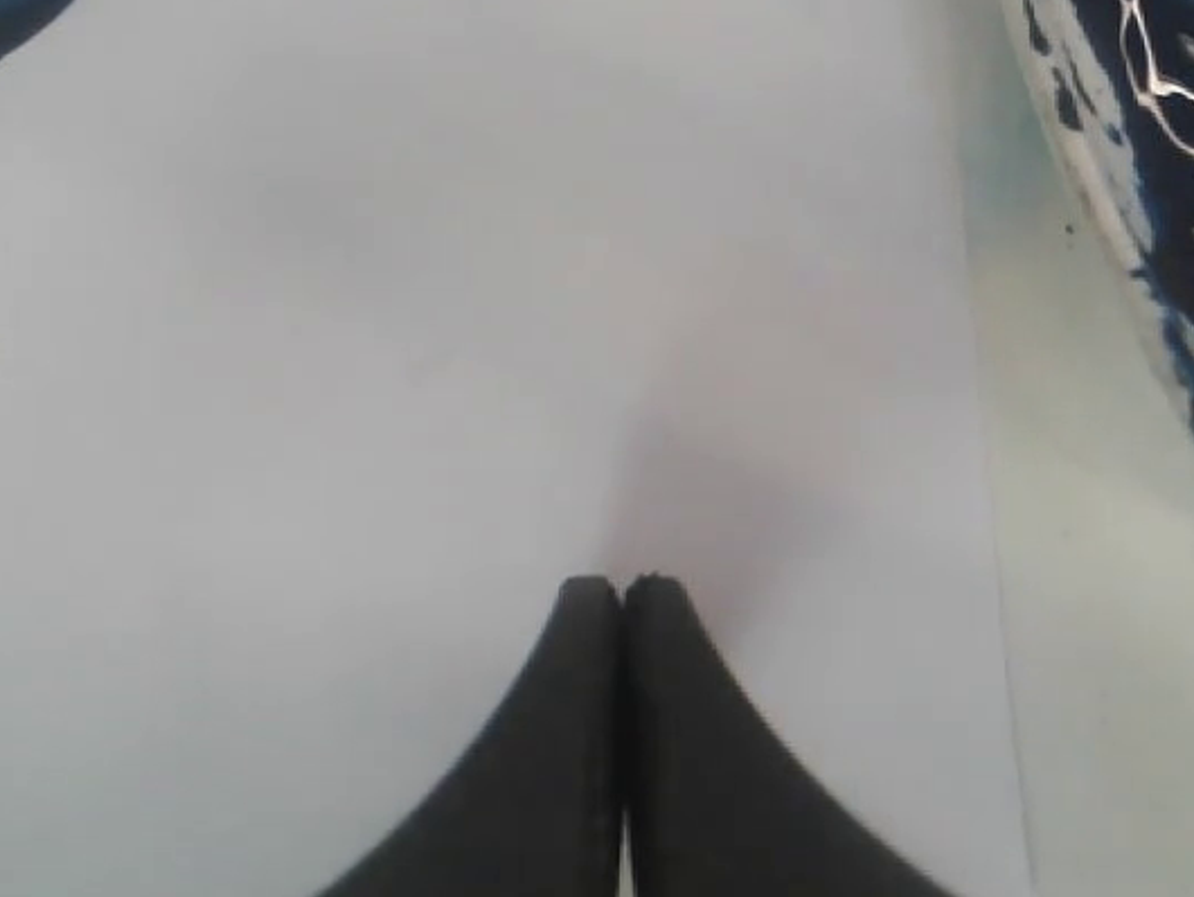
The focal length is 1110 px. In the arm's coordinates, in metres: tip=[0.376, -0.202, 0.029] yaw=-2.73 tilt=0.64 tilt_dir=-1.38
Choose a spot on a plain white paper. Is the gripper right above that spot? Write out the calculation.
Plain white paper: pixel (451, 325)
Where the gripper would land: (602, 660)
Offset right in the image ≈ -0.019 m
Offset up in the image ≈ 0.040 m
Image right, in the arm's axes = (cos(yaw), sin(yaw)) = (cos(-2.73), sin(-2.73)) = (-0.916, -0.400)
Image up, in the arm's axes = (-sin(yaw), cos(yaw)) = (0.400, -0.916)
Move = offset right × image right + offset up × image up = -0.019 × (-0.916, -0.400) + 0.040 × (0.400, -0.916) = (0.033, -0.029) m
Goal = tip + move = (0.376, -0.202) + (0.033, -0.029) = (0.409, -0.231) m
Length of the move = √(0.033² + (-0.029)²) = 0.044 m
Lined up (within 0.02 m)? 0.044 ≥ 0.02, so no
